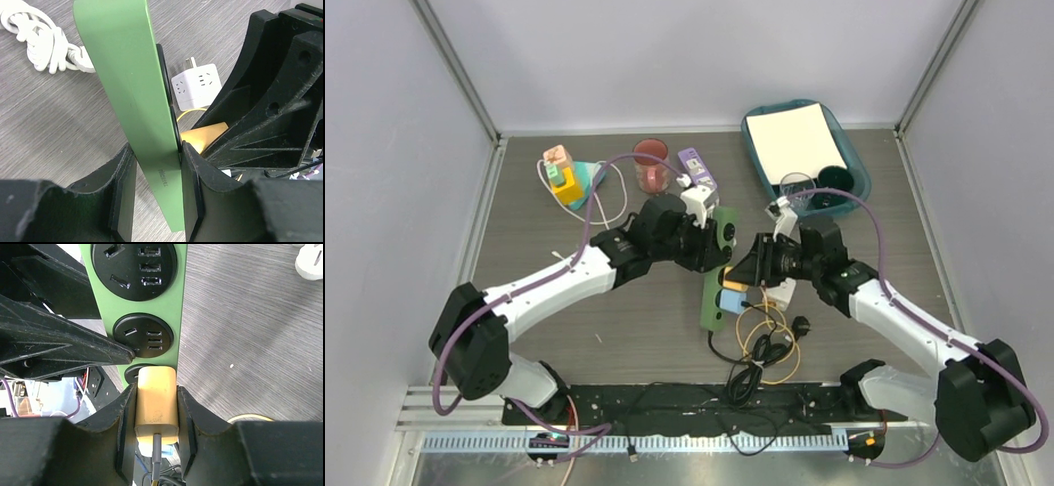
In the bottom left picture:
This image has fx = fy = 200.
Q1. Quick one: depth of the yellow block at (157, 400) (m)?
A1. 0.121 metres

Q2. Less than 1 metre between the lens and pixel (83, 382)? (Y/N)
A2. Y

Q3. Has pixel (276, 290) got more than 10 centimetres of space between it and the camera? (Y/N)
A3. Y

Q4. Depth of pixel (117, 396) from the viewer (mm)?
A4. 434 millimetres

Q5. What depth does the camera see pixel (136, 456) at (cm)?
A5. 37.9 centimetres

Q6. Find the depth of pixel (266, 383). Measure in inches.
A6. 8.7 inches

